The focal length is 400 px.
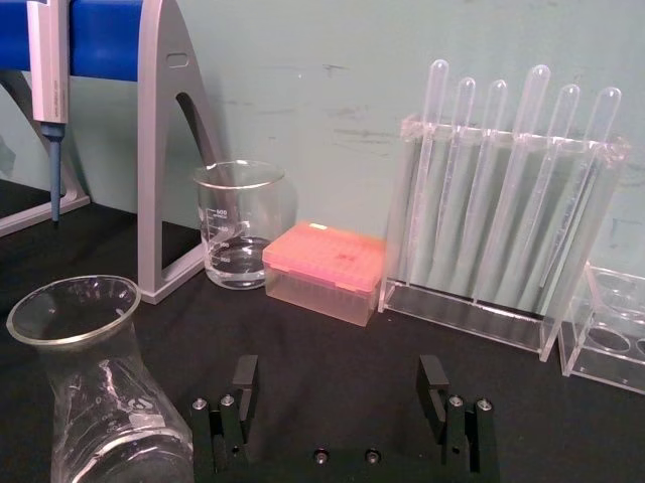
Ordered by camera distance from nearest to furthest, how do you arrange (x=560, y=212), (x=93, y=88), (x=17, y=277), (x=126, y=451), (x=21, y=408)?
(x=126, y=451) → (x=21, y=408) → (x=560, y=212) → (x=17, y=277) → (x=93, y=88)

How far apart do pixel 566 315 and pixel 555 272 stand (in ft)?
0.132

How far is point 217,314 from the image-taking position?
1.257 feet

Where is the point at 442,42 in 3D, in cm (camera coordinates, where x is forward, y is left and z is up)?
(33.4, -10.4, 16.9)

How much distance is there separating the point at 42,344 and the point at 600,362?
1.226ft

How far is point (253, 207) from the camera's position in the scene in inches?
15.11

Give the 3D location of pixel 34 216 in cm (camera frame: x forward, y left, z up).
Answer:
(53.8, 39.1, 3.4)

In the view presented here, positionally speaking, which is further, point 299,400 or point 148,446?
point 299,400

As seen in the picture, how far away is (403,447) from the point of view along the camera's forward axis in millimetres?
264

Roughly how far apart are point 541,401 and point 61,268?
0.491m

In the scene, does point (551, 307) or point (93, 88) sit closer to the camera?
point (551, 307)

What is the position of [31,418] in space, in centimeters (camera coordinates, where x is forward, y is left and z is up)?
(27.3, 20.0, -12.3)

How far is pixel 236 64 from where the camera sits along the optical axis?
1.385 ft

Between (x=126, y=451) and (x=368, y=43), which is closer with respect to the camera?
(x=126, y=451)

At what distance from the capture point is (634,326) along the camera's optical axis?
1.041 feet

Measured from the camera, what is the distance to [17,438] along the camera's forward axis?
0.260 metres

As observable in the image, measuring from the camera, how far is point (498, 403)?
0.977 feet

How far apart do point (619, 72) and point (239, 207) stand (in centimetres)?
32.6

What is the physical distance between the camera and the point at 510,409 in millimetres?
293

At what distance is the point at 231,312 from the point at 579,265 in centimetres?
30.7

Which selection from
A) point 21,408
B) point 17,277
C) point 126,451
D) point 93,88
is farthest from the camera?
point 93,88

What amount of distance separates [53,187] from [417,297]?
0.386 metres

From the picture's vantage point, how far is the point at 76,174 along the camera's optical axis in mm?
606
